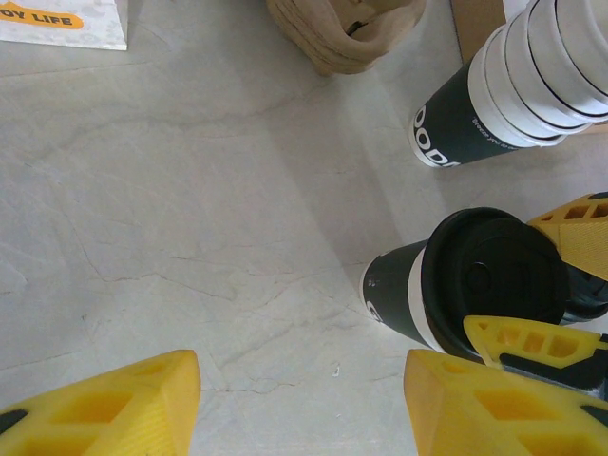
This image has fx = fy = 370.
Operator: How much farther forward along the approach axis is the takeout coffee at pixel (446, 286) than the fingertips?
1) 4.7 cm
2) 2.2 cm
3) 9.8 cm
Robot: 3
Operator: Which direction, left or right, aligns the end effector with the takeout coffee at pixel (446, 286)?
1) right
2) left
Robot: 1
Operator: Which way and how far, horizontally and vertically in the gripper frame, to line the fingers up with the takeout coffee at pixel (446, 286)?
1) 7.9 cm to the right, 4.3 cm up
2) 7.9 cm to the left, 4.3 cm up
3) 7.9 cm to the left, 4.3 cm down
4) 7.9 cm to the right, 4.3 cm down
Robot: 4
